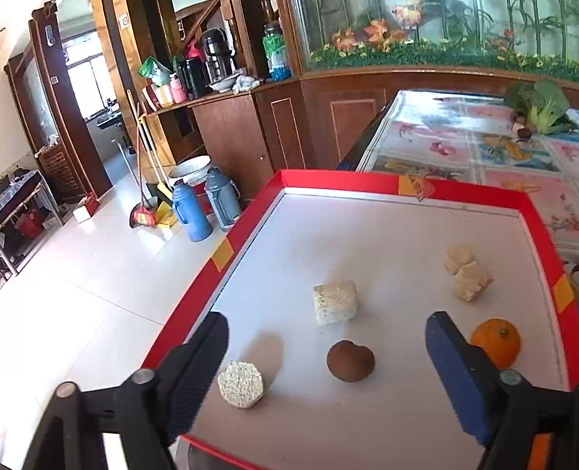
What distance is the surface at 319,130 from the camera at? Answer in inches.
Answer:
About 59.0in.
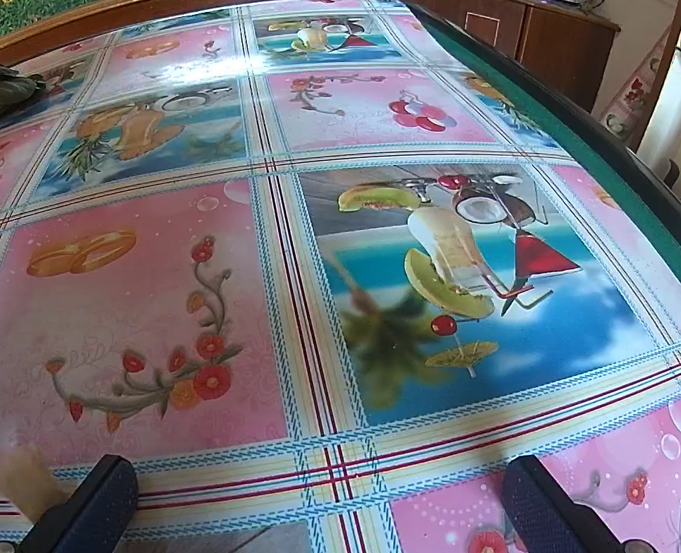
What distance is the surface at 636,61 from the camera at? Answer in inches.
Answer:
About 42.4in.
